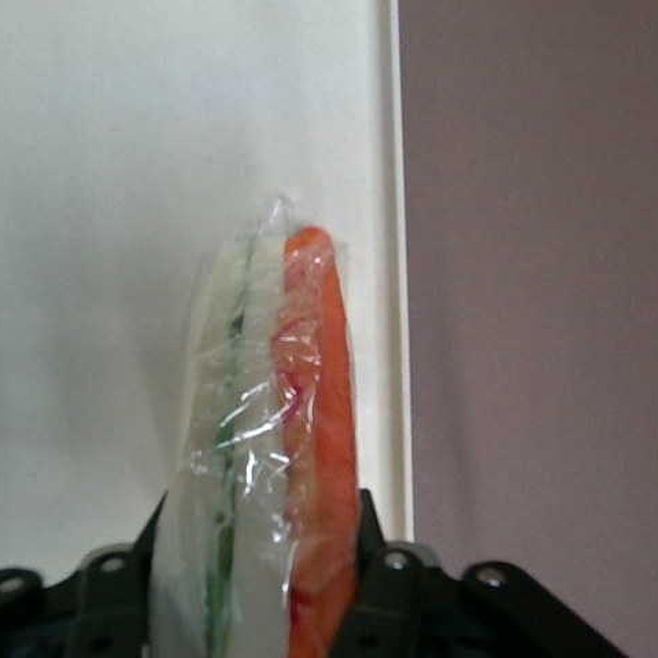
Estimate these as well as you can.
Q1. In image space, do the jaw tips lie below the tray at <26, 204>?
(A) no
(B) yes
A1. B

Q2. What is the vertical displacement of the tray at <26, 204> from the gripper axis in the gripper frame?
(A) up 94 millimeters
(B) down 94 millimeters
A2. A

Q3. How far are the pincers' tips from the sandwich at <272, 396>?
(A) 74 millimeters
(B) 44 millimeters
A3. B

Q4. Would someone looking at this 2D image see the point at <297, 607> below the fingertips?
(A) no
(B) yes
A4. B

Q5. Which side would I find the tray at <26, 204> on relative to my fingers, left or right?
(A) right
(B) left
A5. B

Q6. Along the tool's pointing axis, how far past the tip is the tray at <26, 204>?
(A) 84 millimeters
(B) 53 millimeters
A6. B

